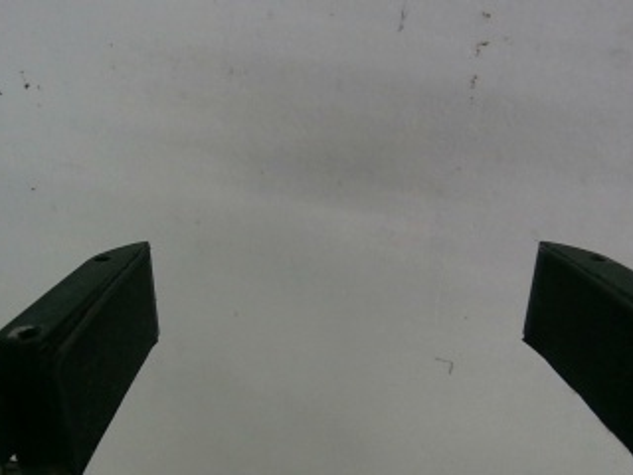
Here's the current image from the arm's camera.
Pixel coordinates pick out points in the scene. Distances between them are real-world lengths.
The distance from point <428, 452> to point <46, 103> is 21 cm.
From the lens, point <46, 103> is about 17 cm away.
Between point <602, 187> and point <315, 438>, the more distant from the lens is point <315, 438>.
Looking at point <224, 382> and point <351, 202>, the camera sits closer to point <351, 202>.
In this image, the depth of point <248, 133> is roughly 16 cm.
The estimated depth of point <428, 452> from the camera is 18 cm.
